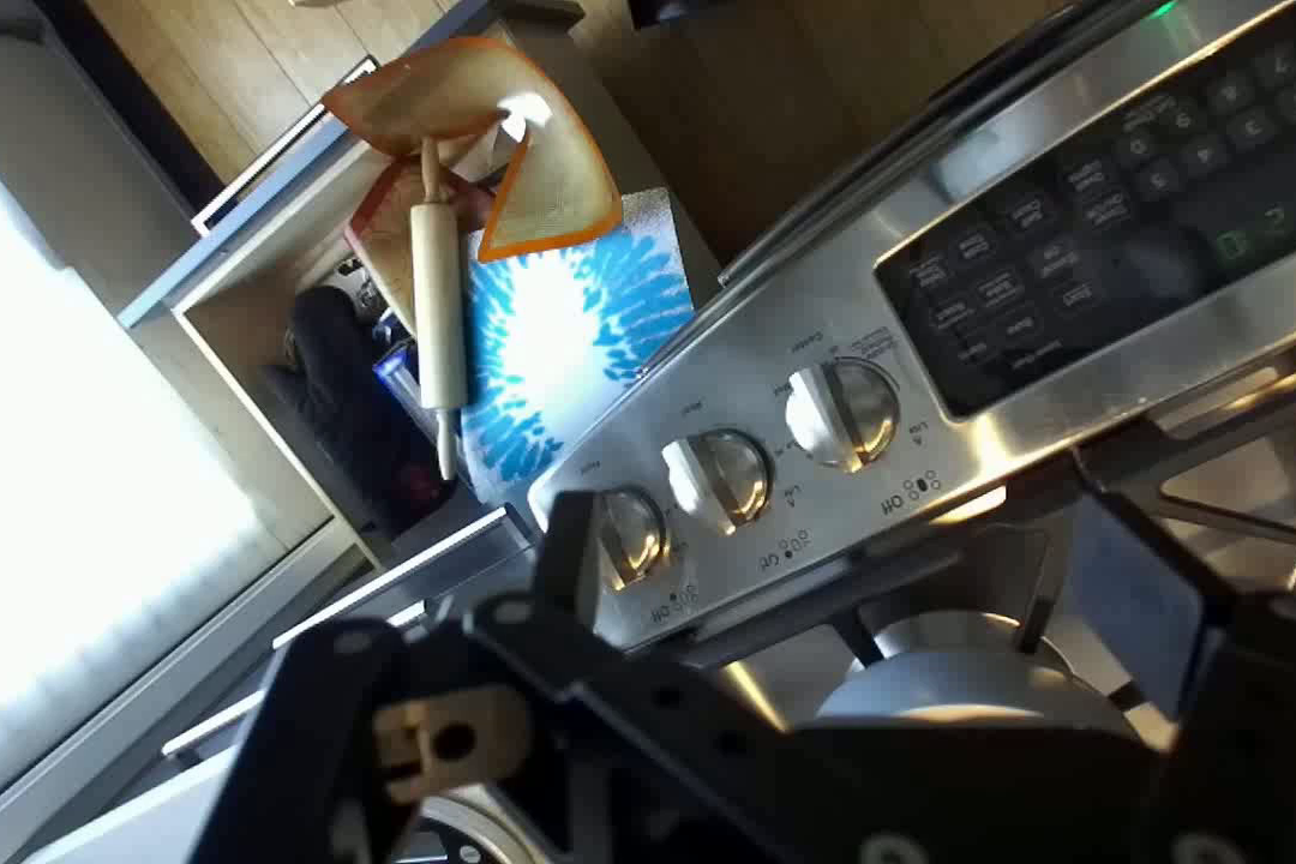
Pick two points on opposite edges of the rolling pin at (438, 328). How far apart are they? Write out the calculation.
Real size ≈ 46.9 cm
Endpoints: (430, 139), (446, 478)
Size in the image = √((446 - 430)² + (478 - 139)²) = 339 px
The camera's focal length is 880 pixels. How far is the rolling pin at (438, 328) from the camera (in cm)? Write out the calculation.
Depth = focal length × real size / size in the image = 880 × 46.9 / 339 = 121.7 cm
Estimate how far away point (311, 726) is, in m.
0.094
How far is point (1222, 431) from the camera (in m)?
0.375
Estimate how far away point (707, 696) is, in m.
0.093
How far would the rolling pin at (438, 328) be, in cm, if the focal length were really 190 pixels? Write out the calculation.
Depth = focal length × real size / size in the image = 190 × 46.9 / 339 = 26.3 cm
